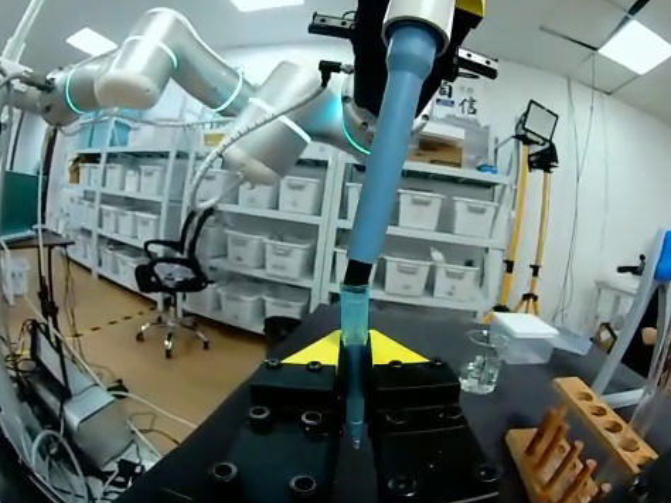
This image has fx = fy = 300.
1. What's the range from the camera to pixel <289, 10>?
188.9 cm.
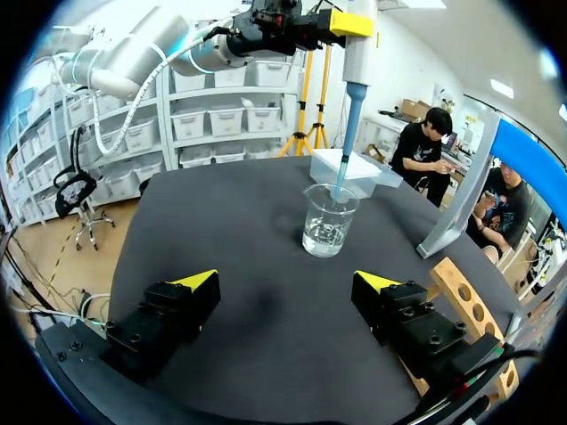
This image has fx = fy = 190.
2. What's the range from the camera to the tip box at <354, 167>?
34.2 cm.
